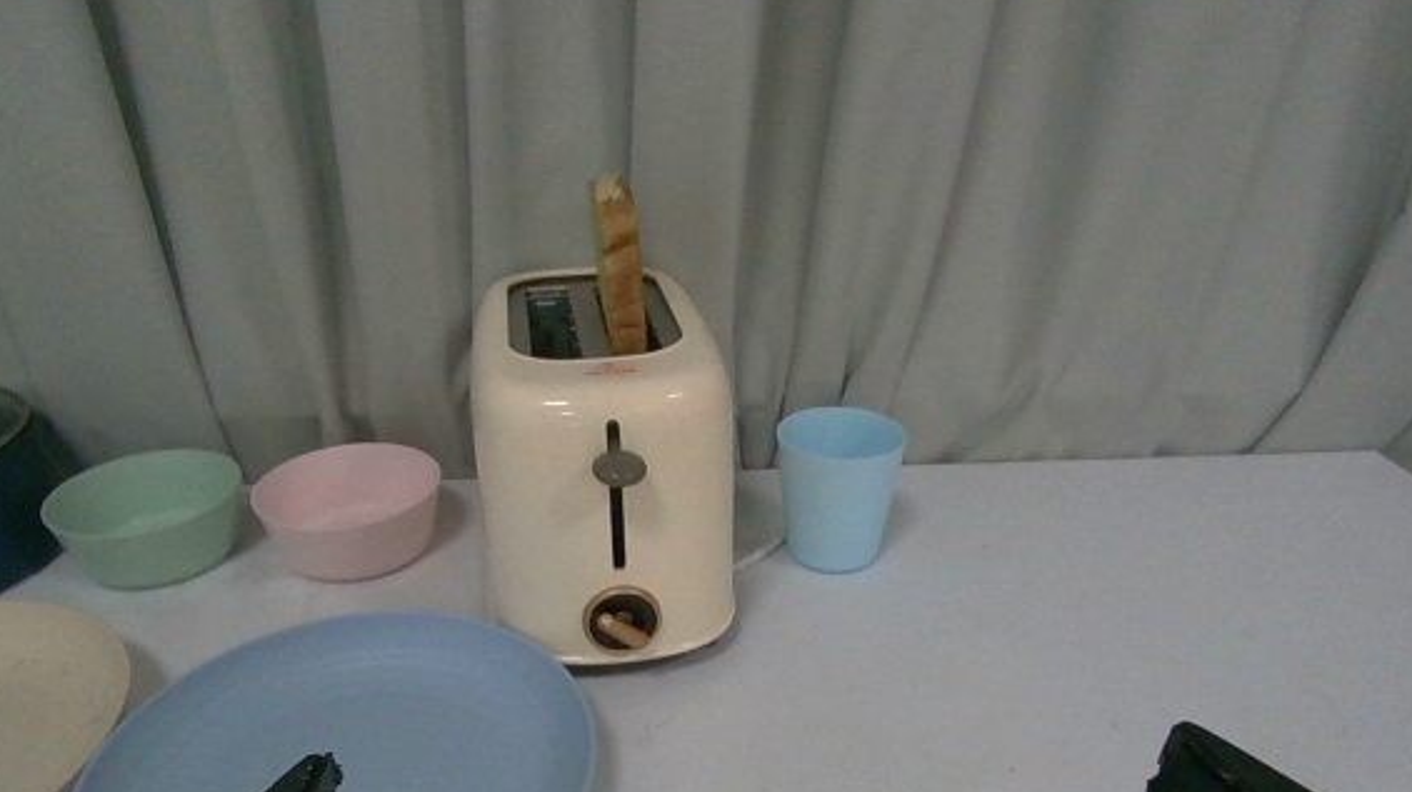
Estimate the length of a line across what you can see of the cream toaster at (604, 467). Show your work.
Actual size ~ 12.7 cm
Endpoints: (478, 467), (733, 467)
Size in pixels = 733 - 478 = 255 px
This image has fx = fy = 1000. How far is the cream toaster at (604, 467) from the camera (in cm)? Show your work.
Distance = focal length * actual size / size in pixels = 1000 * 12.7 / 255 = 49.8 cm
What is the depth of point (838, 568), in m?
0.610
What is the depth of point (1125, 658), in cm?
53.8
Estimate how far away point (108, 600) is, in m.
0.608
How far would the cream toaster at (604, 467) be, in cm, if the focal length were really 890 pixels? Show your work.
Distance = focal length * actual size / size in pixels = 890 * 12.7 / 255 = 44.3 cm
